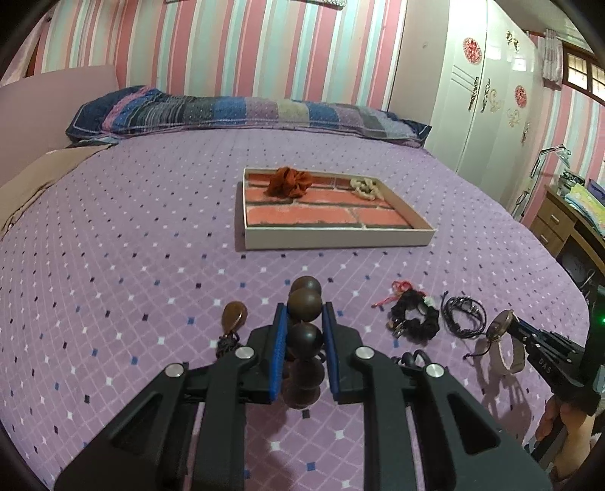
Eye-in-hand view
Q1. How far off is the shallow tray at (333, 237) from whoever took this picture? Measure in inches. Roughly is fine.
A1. 13 in

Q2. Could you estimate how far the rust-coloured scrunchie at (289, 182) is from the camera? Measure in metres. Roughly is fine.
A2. 0.43 m

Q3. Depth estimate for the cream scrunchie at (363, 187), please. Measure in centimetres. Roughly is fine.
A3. 52 cm

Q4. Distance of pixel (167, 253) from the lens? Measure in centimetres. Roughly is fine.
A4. 28 cm

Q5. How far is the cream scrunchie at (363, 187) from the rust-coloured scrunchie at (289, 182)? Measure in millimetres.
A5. 194 mm

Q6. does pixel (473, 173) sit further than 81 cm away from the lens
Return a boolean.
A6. true

